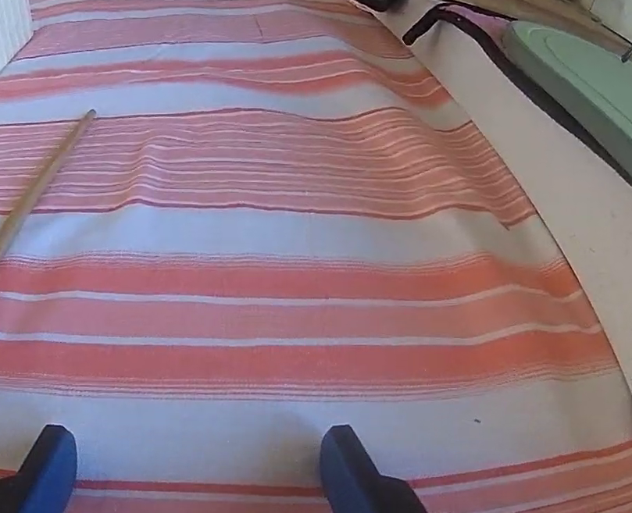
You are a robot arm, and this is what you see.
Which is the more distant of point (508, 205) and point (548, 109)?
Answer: Point (508, 205)
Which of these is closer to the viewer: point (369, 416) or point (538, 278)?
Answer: Point (369, 416)
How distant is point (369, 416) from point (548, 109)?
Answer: 13.8 cm
